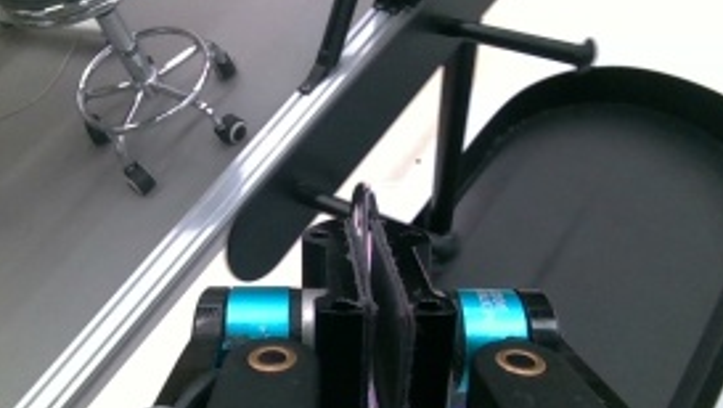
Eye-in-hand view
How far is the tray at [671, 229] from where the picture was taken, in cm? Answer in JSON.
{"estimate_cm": 32.5}
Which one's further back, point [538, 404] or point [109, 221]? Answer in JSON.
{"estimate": "point [109, 221]"}
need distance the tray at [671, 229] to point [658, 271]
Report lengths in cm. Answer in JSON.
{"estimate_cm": 2.8}
